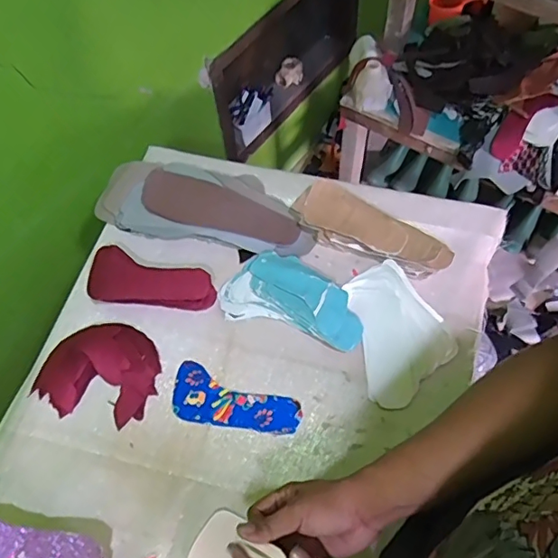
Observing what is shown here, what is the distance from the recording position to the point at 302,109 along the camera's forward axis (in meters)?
1.681

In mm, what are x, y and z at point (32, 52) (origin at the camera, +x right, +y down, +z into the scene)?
(-392, -360, 852)

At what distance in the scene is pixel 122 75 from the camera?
100.2cm

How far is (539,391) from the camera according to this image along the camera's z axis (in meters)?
0.414

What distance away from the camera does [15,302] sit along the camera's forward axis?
1085 millimetres

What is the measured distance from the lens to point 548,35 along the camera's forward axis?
3.552 feet

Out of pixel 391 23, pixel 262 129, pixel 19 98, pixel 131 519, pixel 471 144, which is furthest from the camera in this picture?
pixel 262 129

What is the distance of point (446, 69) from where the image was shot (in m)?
1.059

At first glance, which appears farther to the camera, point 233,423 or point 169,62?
point 169,62

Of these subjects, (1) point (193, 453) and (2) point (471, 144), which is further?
(2) point (471, 144)

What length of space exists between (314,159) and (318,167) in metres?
0.032

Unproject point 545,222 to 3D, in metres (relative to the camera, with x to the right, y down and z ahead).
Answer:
(0.622, -0.132, 1.246)

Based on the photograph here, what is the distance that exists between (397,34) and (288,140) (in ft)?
1.827

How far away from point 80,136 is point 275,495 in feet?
2.493

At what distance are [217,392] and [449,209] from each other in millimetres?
449

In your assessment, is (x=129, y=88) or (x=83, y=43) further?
(x=129, y=88)

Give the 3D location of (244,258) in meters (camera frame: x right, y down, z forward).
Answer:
(-0.054, -0.032, 0.833)

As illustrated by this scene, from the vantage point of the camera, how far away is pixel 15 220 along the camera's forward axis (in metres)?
0.987

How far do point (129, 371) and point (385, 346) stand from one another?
1.167 ft

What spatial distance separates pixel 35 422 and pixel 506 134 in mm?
934

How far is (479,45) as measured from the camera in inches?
40.87

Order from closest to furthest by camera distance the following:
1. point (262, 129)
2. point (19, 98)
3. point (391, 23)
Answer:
1. point (19, 98)
2. point (391, 23)
3. point (262, 129)

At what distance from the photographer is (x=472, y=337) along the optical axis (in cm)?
73.8
